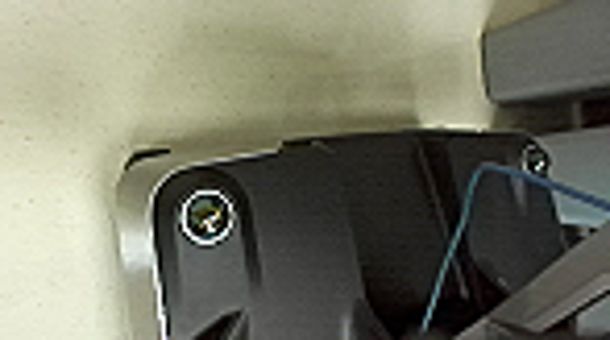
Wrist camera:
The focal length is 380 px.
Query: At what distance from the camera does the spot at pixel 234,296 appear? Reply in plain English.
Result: In camera coordinates, the spot at pixel 234,296 has a depth of 15.0 inches.
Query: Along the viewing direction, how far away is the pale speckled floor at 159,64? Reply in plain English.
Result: Along the camera's viewing axis, the pale speckled floor at 159,64 is 24.7 inches out.
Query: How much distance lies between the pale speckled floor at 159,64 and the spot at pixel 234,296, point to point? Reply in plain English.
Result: Going straight from the pale speckled floor at 159,64 to the spot at pixel 234,296 covers 16.9 inches.
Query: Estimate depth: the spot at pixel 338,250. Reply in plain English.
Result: In camera coordinates, the spot at pixel 338,250 has a depth of 17.2 inches.
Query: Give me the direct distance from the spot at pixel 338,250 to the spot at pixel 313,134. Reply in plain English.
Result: In the real scene, the spot at pixel 338,250 and the spot at pixel 313,134 are separated by 14.5 inches, point to point.
